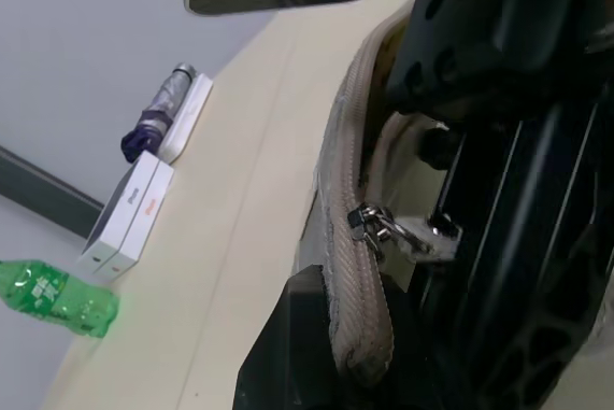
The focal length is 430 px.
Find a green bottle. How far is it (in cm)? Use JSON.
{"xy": [42, 295], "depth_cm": 44.8}
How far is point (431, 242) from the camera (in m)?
0.073
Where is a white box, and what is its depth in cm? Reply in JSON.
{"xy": [129, 221], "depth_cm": 54.6}
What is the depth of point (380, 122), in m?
0.096
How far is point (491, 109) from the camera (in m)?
0.074
